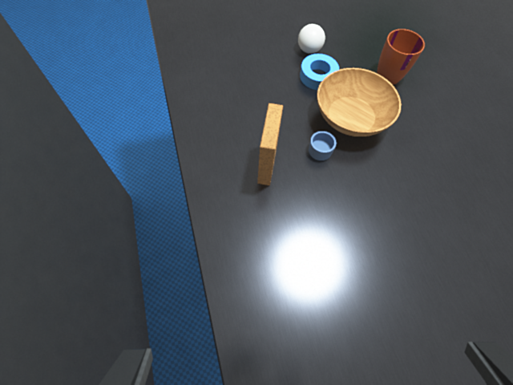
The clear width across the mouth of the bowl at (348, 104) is 4.4 inches.
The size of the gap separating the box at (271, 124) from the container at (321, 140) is 1.7 inches.
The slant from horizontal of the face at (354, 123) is 0 degrees.
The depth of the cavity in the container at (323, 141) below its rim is 0.6 inches.
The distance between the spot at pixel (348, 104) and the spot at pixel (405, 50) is 5.0 inches.
